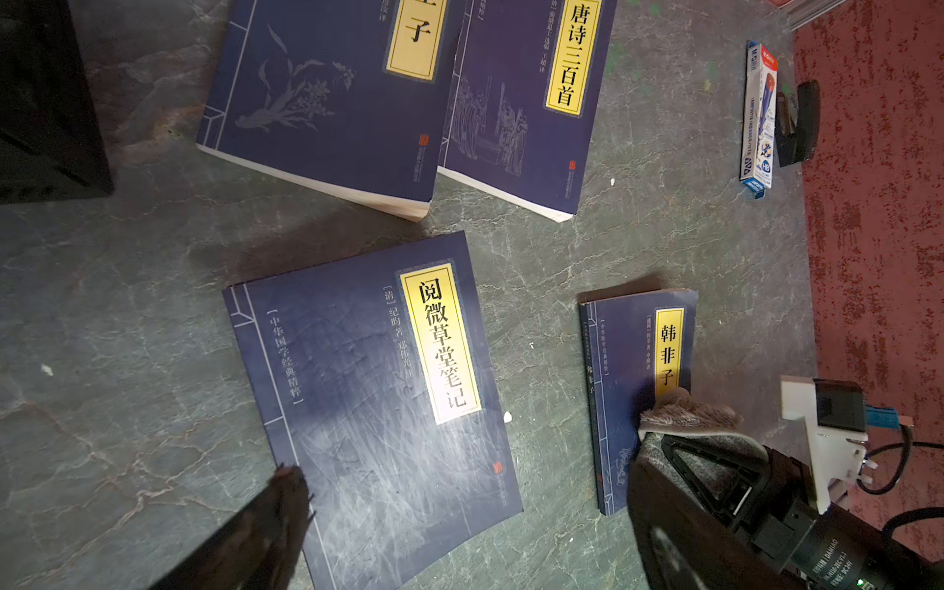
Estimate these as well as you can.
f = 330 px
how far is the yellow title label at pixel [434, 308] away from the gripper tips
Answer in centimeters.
approx. 10.9 centimeters

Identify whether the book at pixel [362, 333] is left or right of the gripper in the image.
left

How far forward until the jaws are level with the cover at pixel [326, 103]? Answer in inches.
approx. 6.6 inches

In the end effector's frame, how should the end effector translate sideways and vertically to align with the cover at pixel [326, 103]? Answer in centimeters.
left 8.7 centimeters; up 9.3 centimeters

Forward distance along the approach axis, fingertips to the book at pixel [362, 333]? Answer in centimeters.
approx. 9.4 centimeters

